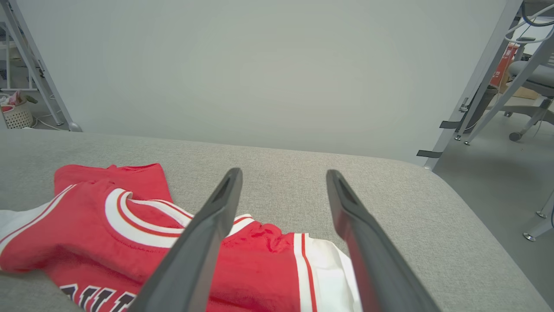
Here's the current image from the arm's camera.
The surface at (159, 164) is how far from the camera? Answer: 33.1 cm
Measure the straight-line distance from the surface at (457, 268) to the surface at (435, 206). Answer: 10.7 cm
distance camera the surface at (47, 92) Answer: 111.3 cm
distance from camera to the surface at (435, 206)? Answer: 32.1 cm
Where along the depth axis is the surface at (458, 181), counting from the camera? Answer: 107.8 cm
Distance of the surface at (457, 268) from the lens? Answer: 23.3 cm
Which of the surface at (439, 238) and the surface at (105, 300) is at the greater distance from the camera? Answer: the surface at (439, 238)
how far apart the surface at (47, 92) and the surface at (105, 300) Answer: 153.8 cm
